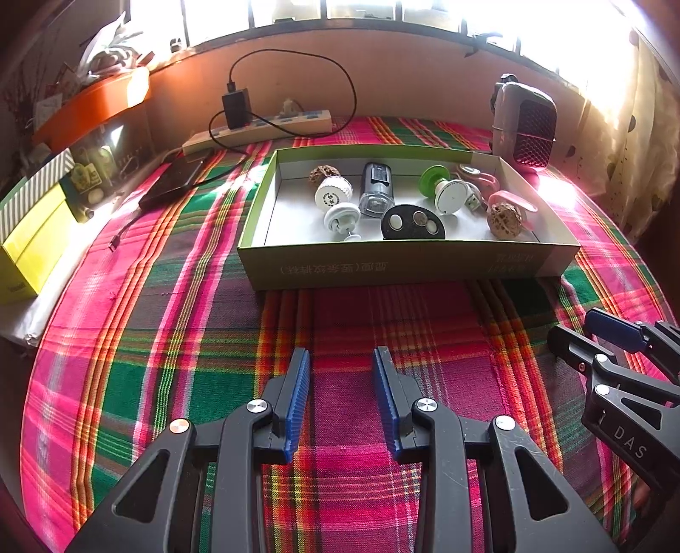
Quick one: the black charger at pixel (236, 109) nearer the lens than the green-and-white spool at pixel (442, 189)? No.
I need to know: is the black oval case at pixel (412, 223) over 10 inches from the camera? No.
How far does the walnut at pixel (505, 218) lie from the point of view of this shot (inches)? Roughly 6.8 inches.
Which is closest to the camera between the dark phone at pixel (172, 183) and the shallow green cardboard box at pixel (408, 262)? The shallow green cardboard box.
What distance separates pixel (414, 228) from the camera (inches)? Roughly 6.5 inches.
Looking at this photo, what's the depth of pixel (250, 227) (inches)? Roughly 5.9 inches.
